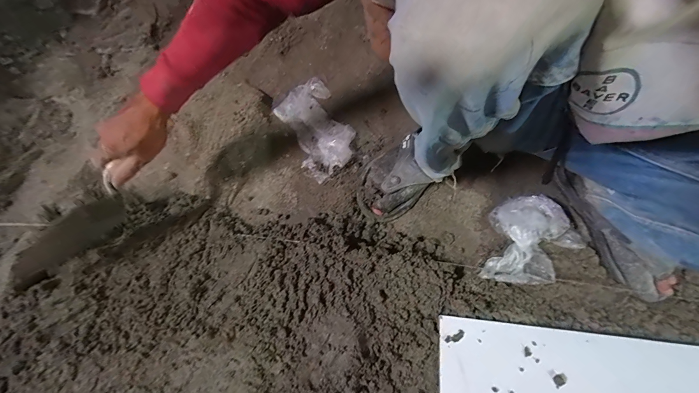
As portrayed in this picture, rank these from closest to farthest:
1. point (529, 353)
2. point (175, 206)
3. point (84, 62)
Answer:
point (529, 353)
point (175, 206)
point (84, 62)

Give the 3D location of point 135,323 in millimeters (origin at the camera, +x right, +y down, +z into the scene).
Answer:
(-327, 194, 457)

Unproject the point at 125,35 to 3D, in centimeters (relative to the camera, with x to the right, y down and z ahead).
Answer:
(-56.1, -40.3, 74.7)

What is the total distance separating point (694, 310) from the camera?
46.1 centimetres

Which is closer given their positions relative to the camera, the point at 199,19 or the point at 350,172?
the point at 199,19

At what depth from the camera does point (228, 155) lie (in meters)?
0.600

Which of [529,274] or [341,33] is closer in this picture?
[529,274]

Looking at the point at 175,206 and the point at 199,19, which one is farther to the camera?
the point at 175,206

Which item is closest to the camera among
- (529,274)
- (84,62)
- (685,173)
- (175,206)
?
(685,173)

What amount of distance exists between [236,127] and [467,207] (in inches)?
19.36

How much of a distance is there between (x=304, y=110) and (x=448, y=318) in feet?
1.631

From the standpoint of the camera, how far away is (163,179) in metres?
0.603

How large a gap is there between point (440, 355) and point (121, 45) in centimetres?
96.9

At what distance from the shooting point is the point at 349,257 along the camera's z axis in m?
0.485

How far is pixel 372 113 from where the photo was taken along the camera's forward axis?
2.130ft

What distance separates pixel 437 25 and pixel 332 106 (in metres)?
0.505

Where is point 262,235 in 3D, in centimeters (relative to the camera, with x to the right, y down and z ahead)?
(-15.3, 7.0, 52.7)

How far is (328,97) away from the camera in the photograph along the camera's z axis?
0.672 m

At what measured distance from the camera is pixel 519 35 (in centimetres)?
16.3

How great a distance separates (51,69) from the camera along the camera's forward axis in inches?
27.49

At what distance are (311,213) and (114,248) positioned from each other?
0.337 m

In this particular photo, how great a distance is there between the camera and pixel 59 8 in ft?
2.841

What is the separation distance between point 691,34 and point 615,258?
0.426m
